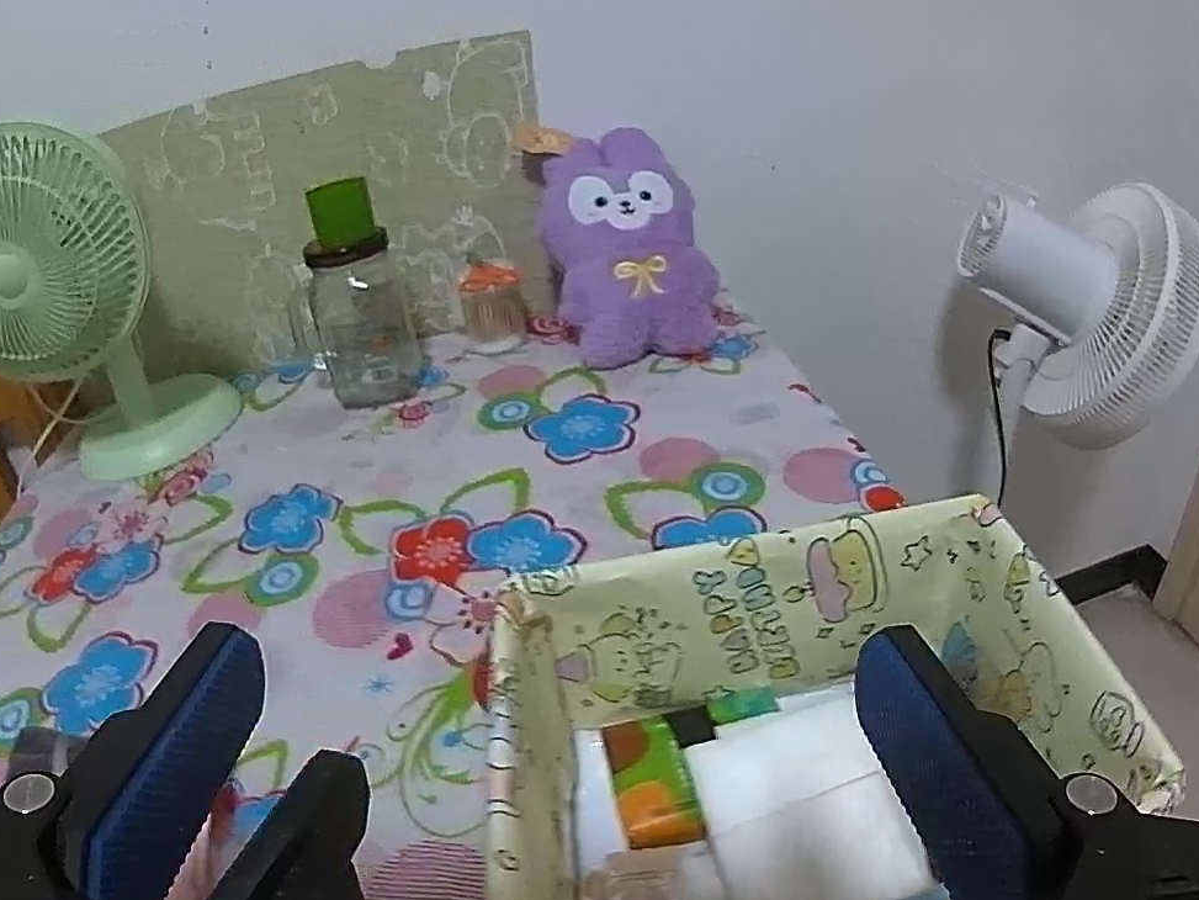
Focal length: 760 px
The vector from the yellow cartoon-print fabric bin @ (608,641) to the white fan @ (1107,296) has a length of 63.7 centimeters.
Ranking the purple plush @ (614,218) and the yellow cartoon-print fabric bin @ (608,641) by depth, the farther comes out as the purple plush.
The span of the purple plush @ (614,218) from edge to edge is 11.9 centimeters.
